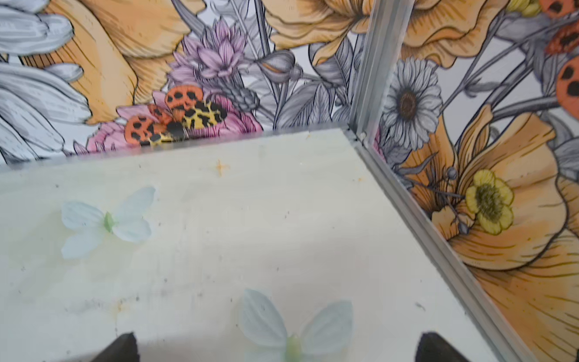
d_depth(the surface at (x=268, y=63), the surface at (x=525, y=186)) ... 0.140m
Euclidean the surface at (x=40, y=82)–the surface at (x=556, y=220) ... 0.575m
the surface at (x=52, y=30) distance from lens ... 0.326m
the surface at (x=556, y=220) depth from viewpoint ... 0.267m
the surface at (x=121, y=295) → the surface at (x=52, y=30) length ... 0.293m
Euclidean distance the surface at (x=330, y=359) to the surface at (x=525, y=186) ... 0.238m
